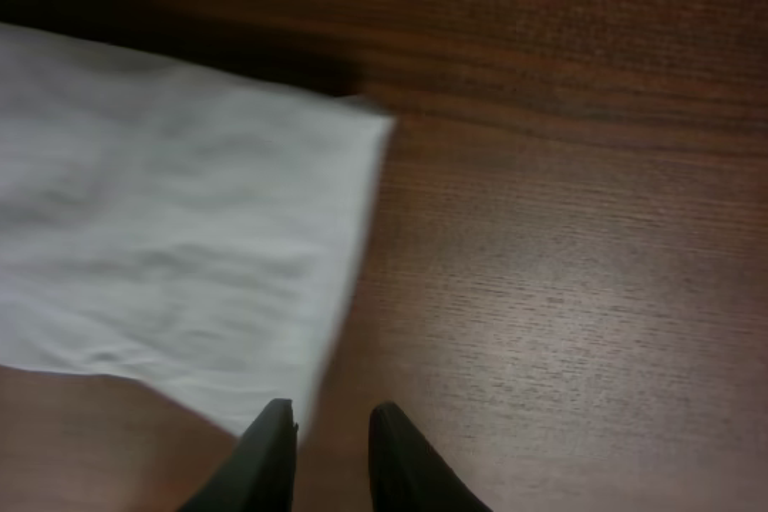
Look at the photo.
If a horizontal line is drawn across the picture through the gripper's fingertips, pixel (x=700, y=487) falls below it.
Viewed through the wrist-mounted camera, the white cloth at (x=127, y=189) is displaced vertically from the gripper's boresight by 1.3 cm up.
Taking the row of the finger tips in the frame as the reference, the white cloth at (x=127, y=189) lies above it.
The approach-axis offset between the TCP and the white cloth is 12.5 cm.
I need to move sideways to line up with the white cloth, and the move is 9.1 cm left.
